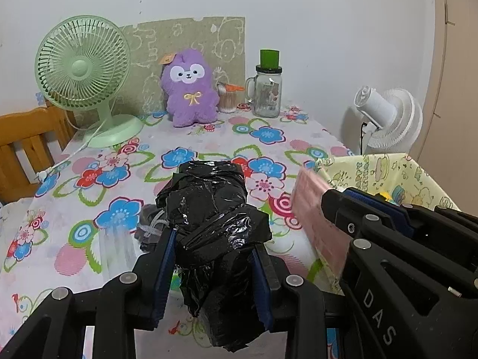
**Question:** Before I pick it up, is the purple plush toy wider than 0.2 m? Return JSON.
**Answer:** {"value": false}

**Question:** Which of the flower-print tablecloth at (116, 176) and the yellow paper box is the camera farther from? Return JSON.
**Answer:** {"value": "flower-print tablecloth"}

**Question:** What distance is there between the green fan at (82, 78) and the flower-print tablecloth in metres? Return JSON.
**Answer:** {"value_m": 0.218}

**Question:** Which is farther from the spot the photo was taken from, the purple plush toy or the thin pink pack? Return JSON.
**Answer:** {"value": "purple plush toy"}

